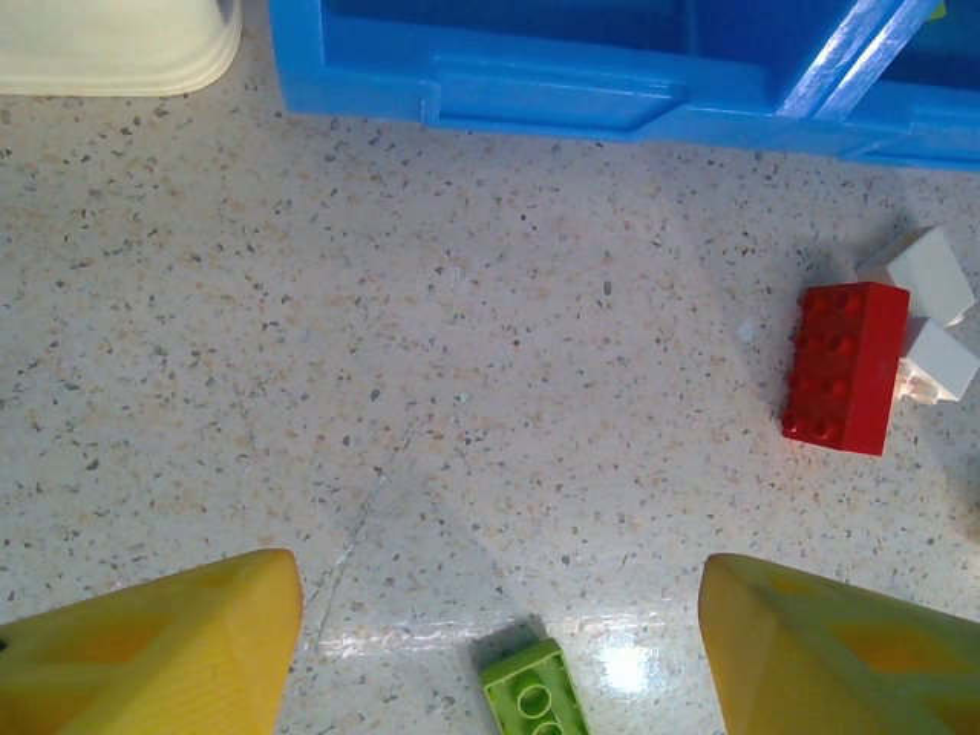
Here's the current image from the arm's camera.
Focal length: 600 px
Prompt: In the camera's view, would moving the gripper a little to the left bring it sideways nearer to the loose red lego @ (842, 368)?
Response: no

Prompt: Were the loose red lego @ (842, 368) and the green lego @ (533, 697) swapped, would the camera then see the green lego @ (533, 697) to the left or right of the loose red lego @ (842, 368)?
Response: right

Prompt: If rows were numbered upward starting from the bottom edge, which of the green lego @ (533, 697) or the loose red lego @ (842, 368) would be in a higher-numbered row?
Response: the loose red lego

